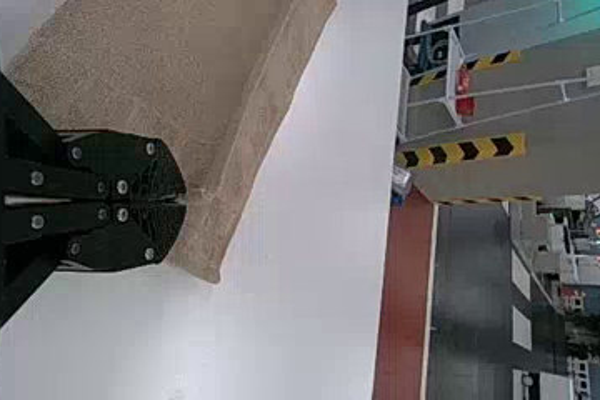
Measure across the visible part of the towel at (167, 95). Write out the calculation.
Real size ≈ 19.8 cm
Endpoints: (30, 37), (270, 140)
Size in the image = √((270 − 30)² + (140 − 37)²) = 261 px
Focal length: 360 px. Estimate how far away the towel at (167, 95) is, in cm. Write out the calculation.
Depth = focal length × real size / size in the image = 360 × 19.8 / 261 = 27.3 cm
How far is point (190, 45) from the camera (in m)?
0.304
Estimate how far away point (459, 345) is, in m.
3.437
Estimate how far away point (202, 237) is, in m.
0.289
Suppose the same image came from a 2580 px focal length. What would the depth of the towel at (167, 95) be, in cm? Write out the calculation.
Depth = focal length × real size / size in the image = 2580 × 19.8 / 261 = 195.7 cm
